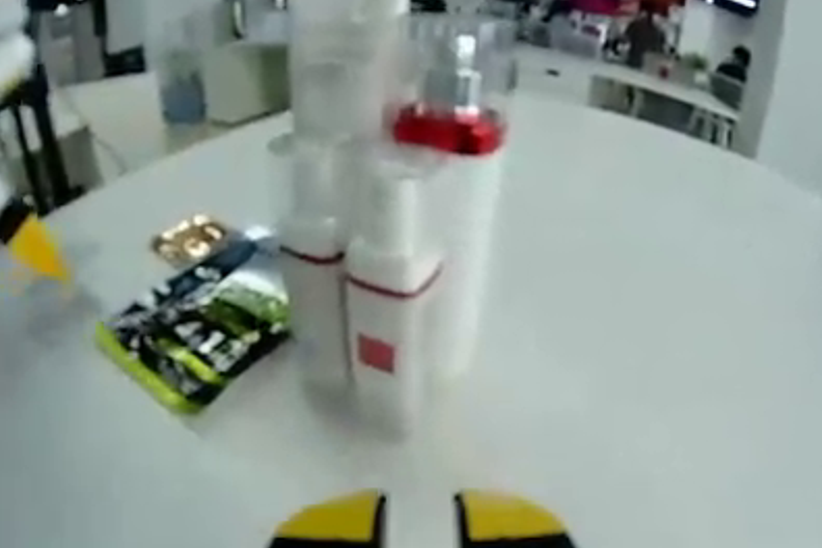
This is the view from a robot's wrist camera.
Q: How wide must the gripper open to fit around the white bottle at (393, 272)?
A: 0.029 metres.
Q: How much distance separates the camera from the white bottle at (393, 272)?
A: 0.137 metres.
